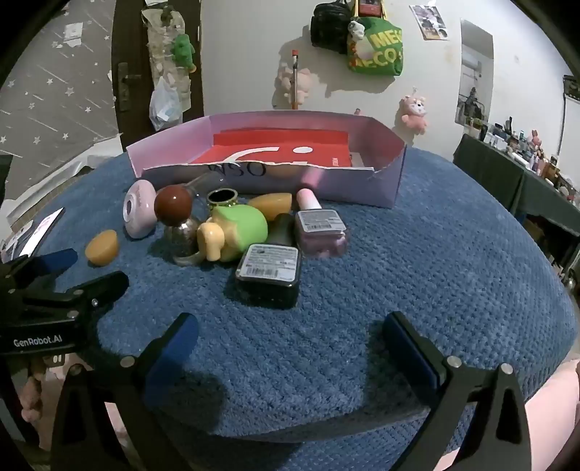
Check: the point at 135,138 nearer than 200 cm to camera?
yep
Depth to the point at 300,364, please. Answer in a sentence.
The camera is separated from the point at 300,364 by 9.6 cm.
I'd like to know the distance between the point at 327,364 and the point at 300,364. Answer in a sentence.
Measured in 3D, the distance from the point at 327,364 to the point at 300,364 is 1.3 cm.
